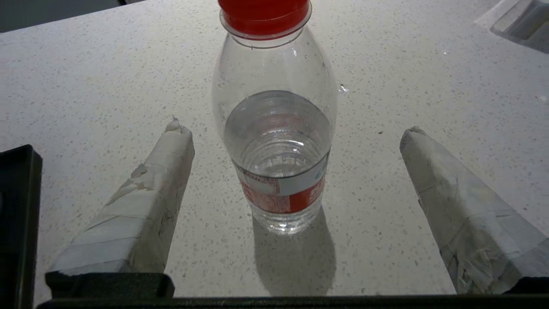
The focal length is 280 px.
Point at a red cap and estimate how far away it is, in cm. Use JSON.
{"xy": [258, 17], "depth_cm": 8.9}
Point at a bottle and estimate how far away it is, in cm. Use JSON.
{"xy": [273, 89], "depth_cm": 11.4}
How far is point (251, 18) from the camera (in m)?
0.089
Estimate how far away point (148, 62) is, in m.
0.373
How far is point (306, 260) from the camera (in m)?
0.232
